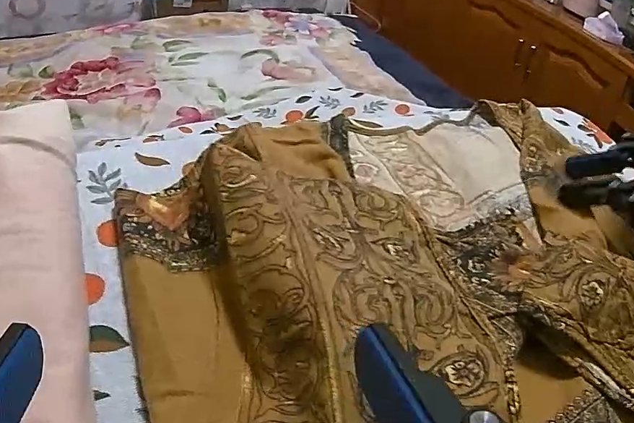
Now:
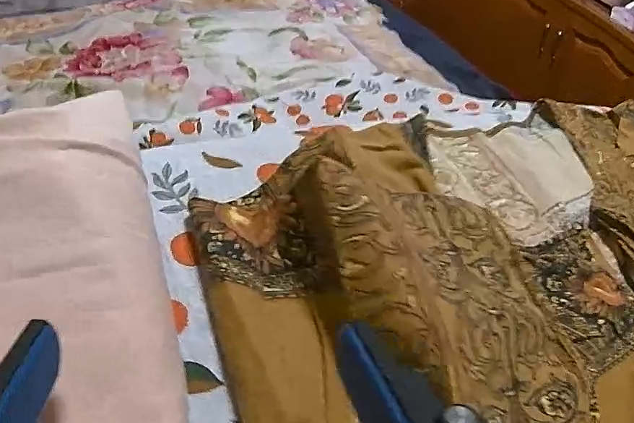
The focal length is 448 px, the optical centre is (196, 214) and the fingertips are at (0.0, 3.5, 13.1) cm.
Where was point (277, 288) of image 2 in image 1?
[183, 262]
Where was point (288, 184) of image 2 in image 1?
[199, 173]
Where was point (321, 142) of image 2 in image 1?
[234, 137]
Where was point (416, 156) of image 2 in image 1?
[331, 149]
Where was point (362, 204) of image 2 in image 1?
[250, 181]
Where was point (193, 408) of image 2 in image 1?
[97, 364]
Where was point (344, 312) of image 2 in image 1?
[233, 278]
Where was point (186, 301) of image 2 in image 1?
[105, 276]
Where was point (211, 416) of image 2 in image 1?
[114, 371]
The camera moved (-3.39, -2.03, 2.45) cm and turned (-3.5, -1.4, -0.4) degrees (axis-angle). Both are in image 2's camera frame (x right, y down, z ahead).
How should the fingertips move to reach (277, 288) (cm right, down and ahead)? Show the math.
Match in image 1: (183, 262)
Lens distortion: small
With the camera's turn undone = (183, 262) rotated by (3.5, 1.4, 0.4) degrees = (194, 234)
Disparity in x = 194 - 277 = -83 px
Pixels from centre = 194 - 196 = -2 px
Depth = (focal length × move right - pixels from centre × move ahead) / disparity = (448 × (-3.39) - (-2) × 2.45) / (-83) = (-1518.72 - (-4.9)) / (-83) = -1513.82 / (-83) = 18.2 cm
Right of the camera = (x - centre x) × depth / focal length = (277 - 196) × 18.2 / 448 = 3.3 cm
Down from the camera = (y - centre y) × depth / focal length = (288 - 214) × 18.2 / 448 = 3.0 cm
Offset = (right, down, depth) - fingertips = (3.3, 3.0, 18.2) - (0.0, 3.5, 13.1) = (3.3, -0.5, 5.1) cm
Would the fingertips close on that exact spot? no
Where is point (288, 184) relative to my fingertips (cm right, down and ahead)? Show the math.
Match in image 1: (199, 173)
Lens distortion: small
With the camera's turn undone = (199, 173) rotated by (3.5, 1.4, 0.4) degrees = (210, 145)
Disparity in x = 210 - 288 = -78 px
Pixels from centre = 210 - 196 = 14 px
Depth = (focal length × move right - pixels from centre × move ahead) / disparity = (448 × (-3.39) - 14 × 2.45) / (-78) = (-1518.72 - 34.3) / (-78) = -1553.02 / (-78) = 19.9 cm
Right of the camera = (x - centre x) × depth / focal length = (288 - 196) × 19.9 / 448 = 4.1 cm
Down from the camera = (y - centre y) × depth / focal length = (184 - 214) × 19.9 / 448 = -1.3 cm
Offset = (right, down, depth) - fingertips = (4.1, -1.3, 19.9) - (0.0, 3.5, 13.1) = (4.1, -4.8, 6.8) cm
Would the fingertips close on that exact spot? no
